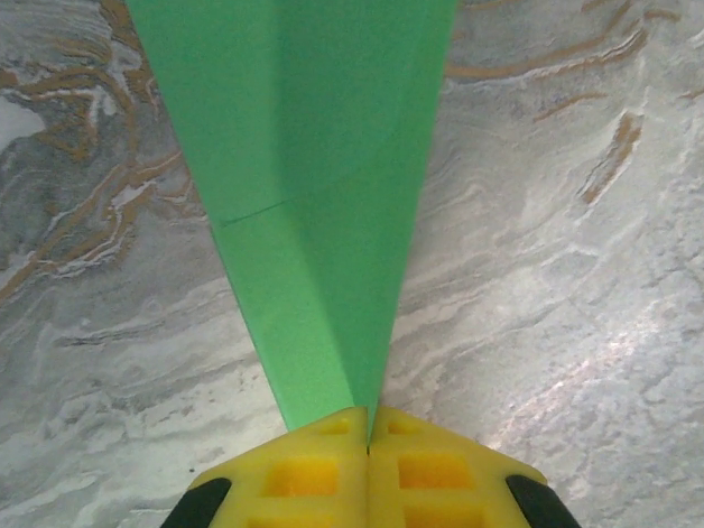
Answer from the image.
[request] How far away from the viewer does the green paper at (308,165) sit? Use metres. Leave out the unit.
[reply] 0.104
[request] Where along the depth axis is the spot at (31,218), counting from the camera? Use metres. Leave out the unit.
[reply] 0.106
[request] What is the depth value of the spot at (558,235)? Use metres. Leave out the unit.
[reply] 0.103
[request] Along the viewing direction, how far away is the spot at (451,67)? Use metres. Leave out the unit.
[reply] 0.104
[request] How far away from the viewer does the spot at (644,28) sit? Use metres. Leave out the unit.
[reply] 0.103
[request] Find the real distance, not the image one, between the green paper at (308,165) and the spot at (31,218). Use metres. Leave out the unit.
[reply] 0.068
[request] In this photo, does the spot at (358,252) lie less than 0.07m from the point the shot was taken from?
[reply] no
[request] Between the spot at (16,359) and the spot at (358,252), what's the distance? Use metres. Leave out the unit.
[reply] 0.087
